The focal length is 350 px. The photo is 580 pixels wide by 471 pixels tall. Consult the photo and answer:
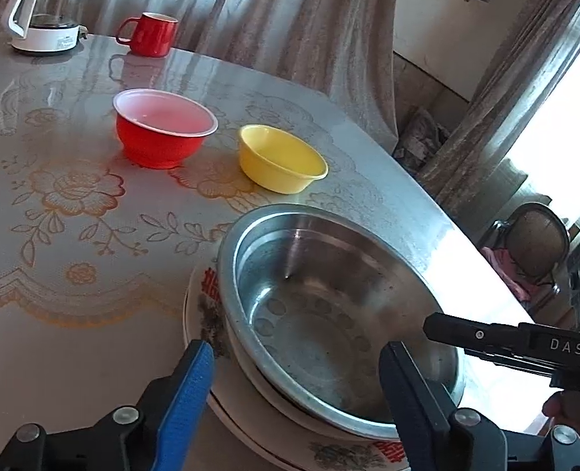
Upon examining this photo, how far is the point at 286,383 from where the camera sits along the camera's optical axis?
141mm

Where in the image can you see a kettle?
[49,9]

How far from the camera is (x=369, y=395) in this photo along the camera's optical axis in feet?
0.72

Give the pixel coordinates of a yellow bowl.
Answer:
[281,158]

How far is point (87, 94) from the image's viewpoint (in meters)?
0.40

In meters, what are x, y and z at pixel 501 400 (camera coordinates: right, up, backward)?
(0.239, -0.183, -0.310)

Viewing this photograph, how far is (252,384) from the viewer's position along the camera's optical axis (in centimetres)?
16.4

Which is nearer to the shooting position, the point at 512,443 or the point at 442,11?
the point at 512,443

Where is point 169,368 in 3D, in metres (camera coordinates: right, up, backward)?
(-0.074, -0.080, -0.194)

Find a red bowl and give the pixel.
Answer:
(163, 129)

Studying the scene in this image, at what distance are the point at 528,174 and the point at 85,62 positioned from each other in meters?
2.51

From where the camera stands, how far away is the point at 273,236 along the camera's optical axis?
0.24m

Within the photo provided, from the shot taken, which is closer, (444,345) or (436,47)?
(444,345)

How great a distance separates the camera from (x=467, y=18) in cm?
211.3

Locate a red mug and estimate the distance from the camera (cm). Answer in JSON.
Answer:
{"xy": [149, 35], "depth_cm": 58.1}

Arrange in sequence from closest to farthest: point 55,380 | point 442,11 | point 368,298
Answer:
point 55,380, point 368,298, point 442,11

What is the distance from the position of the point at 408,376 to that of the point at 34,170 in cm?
33.0

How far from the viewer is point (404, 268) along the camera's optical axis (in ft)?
0.88

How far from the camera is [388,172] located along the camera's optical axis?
674 mm

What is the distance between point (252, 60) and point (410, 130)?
4.770 ft

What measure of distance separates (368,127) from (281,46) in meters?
0.71
